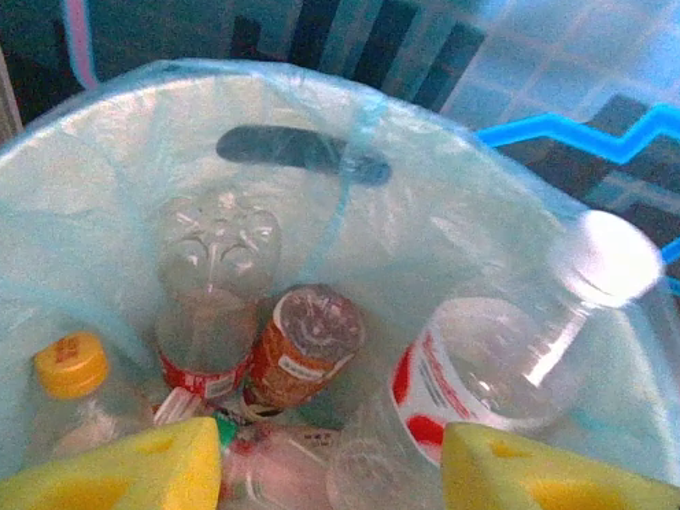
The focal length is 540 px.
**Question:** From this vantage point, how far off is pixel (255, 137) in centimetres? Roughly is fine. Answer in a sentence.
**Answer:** The range from the camera to pixel (255, 137) is 25 centimeters.

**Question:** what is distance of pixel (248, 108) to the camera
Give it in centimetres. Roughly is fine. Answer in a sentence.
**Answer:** In camera coordinates, pixel (248, 108) has a depth of 24 centimeters.

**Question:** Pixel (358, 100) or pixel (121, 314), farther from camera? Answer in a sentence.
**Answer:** Between pixel (358, 100) and pixel (121, 314), the object deeper in the scene is pixel (121, 314).

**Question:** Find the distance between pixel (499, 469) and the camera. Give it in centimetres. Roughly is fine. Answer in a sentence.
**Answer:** Pixel (499, 469) sits 7 centimeters from the camera.

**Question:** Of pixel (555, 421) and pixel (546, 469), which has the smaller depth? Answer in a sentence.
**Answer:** Depth-wise, of pixel (555, 421) and pixel (546, 469), the nearer is pixel (546, 469).

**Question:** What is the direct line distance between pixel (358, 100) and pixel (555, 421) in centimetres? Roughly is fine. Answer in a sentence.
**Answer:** Measured in 3D, the distance from pixel (358, 100) to pixel (555, 421) is 16 centimeters.

